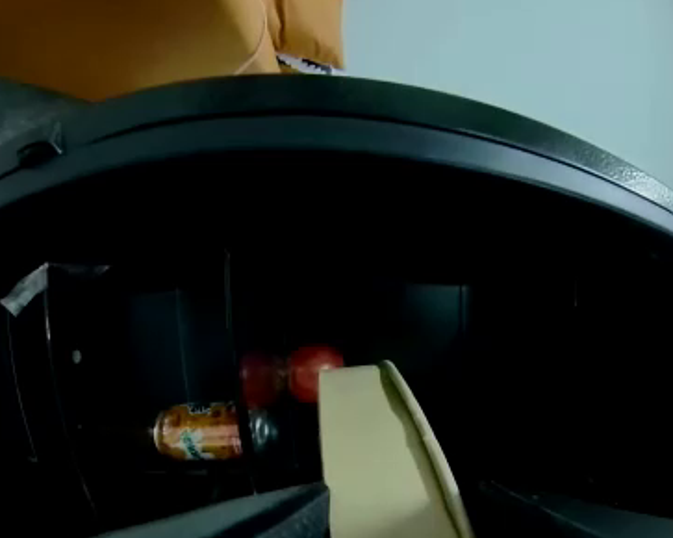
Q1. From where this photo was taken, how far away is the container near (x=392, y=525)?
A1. approximately 2.3 inches

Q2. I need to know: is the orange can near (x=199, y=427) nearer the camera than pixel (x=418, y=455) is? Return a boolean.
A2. false

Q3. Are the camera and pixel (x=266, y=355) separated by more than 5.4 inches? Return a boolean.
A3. true

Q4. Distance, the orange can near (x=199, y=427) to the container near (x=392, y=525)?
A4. approximately 10.0 inches

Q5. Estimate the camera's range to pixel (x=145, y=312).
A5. approximately 14.7 inches

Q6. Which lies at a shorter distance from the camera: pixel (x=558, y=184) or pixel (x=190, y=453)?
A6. pixel (x=558, y=184)

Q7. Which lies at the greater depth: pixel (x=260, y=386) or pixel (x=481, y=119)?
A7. pixel (x=260, y=386)

